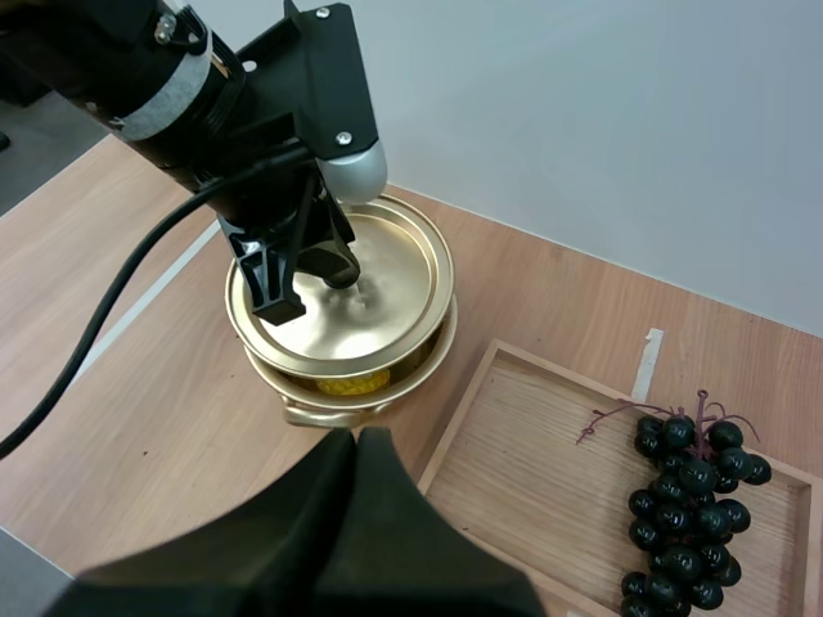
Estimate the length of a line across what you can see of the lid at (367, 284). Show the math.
Physical size ≈ 16.3 cm
Edge pixels: (248, 347), (445, 244)
Apparent size = √((445 - 248)² + (347 - 244)²) = 222 px
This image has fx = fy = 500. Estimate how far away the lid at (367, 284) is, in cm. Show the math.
Depth = focal length · physical size / apparent size = 500 · 16.3 / 222 = 36.7 cm
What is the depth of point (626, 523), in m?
0.359
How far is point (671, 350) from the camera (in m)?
0.446
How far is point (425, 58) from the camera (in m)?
0.421
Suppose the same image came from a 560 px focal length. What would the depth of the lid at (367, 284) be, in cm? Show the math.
Depth = focal length · physical size / apparent size = 560 · 16.3 / 222 = 41.1 cm
